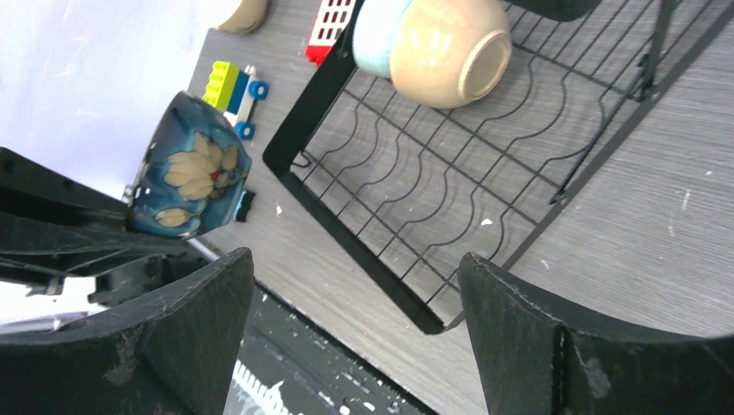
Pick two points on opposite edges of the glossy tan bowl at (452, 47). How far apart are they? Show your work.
Real span: about 10.2 cm
Edges: (392, 54), (510, 54)
Apparent span = 510 - 392 = 118 px
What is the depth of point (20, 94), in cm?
56.7
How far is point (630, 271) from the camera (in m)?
0.30
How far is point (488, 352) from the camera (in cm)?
11.4
